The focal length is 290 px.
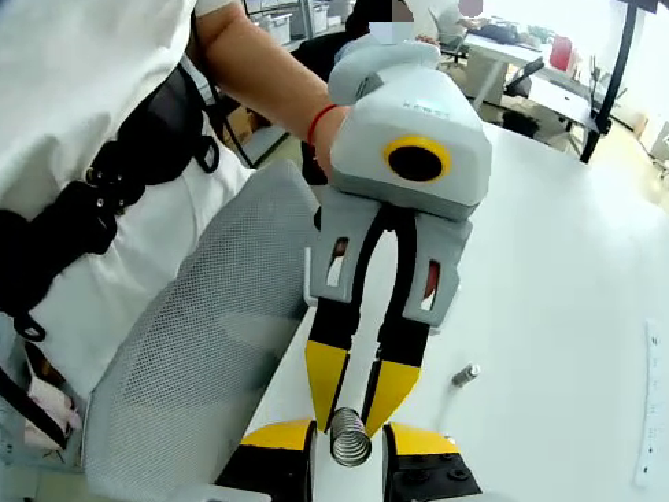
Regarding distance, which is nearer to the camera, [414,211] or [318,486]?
[414,211]

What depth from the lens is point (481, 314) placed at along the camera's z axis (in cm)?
33.9

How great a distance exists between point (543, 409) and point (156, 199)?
0.46 meters

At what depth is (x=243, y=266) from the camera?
32.8cm

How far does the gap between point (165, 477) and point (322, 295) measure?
10.76 inches

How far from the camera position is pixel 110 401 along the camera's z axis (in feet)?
0.59

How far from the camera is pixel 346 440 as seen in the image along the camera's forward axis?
0.09m

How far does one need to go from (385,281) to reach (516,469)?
300mm

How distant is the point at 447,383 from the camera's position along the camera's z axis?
0.29m

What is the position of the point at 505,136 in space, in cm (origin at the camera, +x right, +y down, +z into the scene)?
(41.8, -29.8, 59.7)

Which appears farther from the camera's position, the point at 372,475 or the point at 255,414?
the point at 255,414

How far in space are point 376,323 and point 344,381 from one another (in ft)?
0.27

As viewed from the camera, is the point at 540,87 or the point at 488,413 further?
the point at 540,87

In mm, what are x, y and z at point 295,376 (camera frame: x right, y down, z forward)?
(-47, 146, 316)

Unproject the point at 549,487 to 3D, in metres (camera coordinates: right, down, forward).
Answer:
(0.261, 0.274, 0.186)

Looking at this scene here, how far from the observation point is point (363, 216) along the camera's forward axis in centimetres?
15.1

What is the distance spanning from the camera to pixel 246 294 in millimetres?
331

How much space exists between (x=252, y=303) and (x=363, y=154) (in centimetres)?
26.9

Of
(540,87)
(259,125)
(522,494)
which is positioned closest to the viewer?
(522,494)

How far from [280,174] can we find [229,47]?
0.17 m

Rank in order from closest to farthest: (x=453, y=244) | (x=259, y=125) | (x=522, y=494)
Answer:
(x=453, y=244), (x=522, y=494), (x=259, y=125)

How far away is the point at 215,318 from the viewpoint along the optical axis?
0.986 ft

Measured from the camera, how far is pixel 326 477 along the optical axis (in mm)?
242
